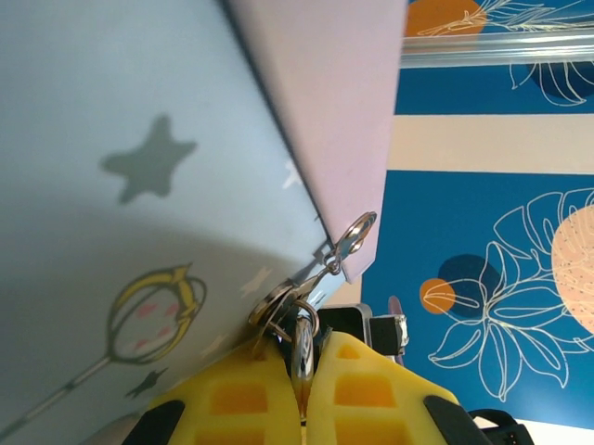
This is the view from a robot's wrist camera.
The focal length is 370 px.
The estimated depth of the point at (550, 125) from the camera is 0.655 metres.
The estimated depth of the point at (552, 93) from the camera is 0.662 metres.
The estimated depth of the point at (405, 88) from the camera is 0.718 metres.
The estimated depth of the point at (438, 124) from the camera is 0.695 metres.
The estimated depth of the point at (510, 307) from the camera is 0.623 metres.
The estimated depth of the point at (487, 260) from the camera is 0.642 metres.
